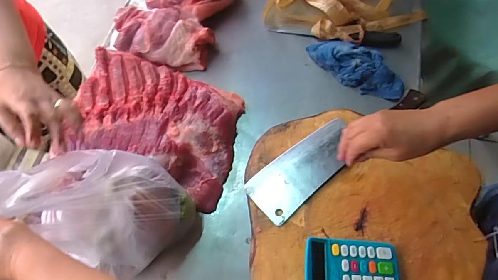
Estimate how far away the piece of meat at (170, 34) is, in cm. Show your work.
Endpoints: (116, 12), (214, 43)
Actual size ≈ 24.7 cm
Apparent size = sqrt((214 - 116)^2 + (43 - 12)^2) = 103 px
Focal length ≈ 320 px
Depth = focal length * actual size / apparent size = 320 * 24.7 / 103 = 76.7 cm
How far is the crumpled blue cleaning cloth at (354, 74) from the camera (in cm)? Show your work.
Endpoints: (308, 54), (402, 82)
Actual size ≈ 22.8 cm
Apparent size = sqrt((402 - 308)^2 + (82 - 54)^2) = 98 px
Depth = focal length * actual size / apparent size = 320 * 22.8 / 98 = 74.4 cm
